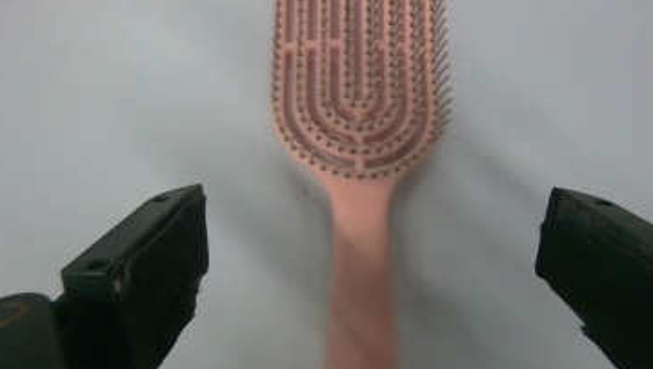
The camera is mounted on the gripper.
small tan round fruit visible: no
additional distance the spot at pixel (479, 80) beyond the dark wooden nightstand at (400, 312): not in the image
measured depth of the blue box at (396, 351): no blue box visible
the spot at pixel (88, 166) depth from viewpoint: 16.6 cm
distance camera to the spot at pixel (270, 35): 17.5 cm
